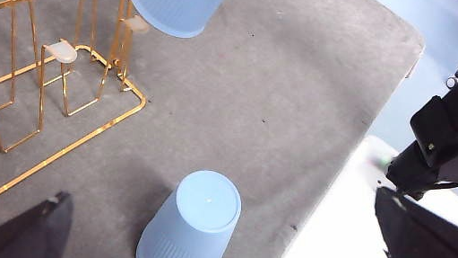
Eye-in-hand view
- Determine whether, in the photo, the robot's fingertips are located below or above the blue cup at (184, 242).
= above
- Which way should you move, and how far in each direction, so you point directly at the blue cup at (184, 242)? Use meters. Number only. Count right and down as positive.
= (-0.035, 0.157)
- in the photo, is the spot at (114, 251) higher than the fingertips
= no
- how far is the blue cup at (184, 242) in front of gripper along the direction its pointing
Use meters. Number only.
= 0.173
